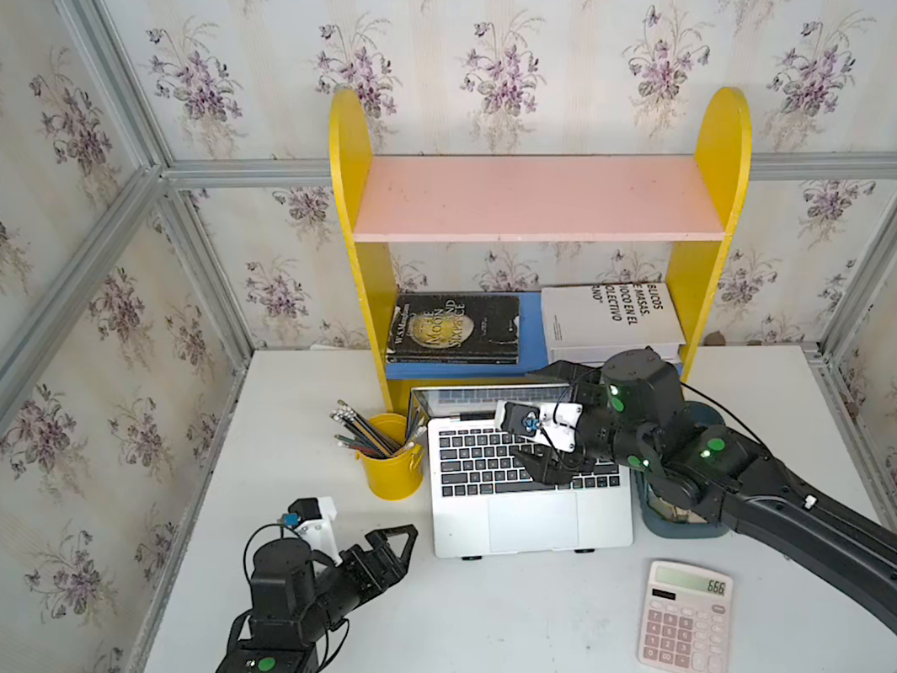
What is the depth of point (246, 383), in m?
1.17
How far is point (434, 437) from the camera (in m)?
0.93
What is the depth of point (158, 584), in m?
0.96
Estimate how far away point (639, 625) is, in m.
0.87
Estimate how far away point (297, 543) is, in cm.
64.8
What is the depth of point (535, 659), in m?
0.85
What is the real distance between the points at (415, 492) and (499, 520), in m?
0.16
